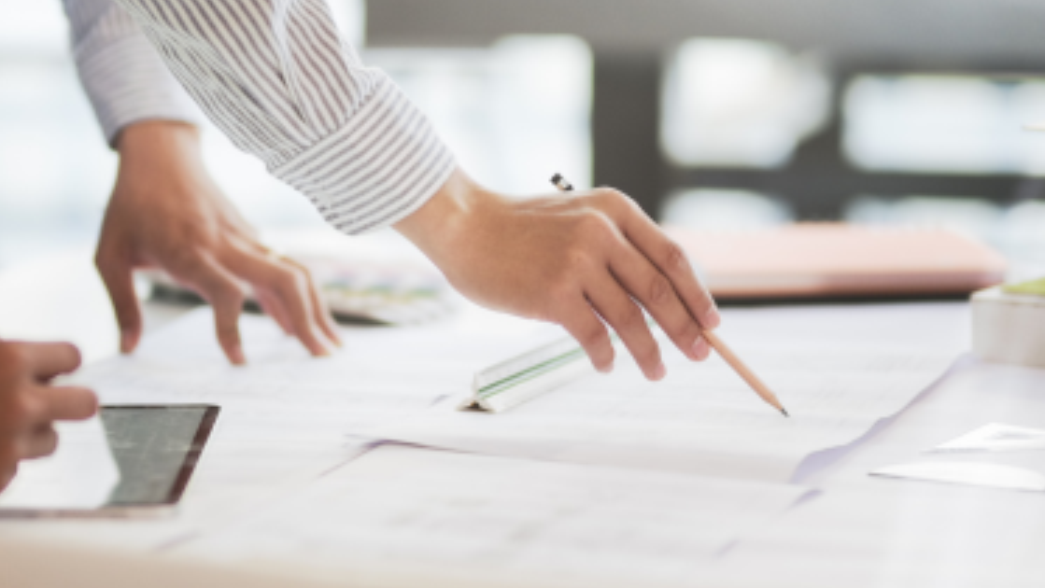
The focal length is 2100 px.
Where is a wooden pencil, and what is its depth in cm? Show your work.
Pixel: (713, 340)
Edges: (553, 177), (788, 415)
Size in pixels = √((788 − 553)² + (415 − 177)²) = 334 px
Real size ≈ 18.8 cm
Depth = focal length × real size ÷ size in pixels = 2100 × 18.8 ÷ 334 = 118.2 cm
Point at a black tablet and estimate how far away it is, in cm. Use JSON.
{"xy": [107, 466], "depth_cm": 102.7}
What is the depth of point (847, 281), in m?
1.579
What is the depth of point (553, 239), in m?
1.206
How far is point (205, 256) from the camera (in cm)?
142.1
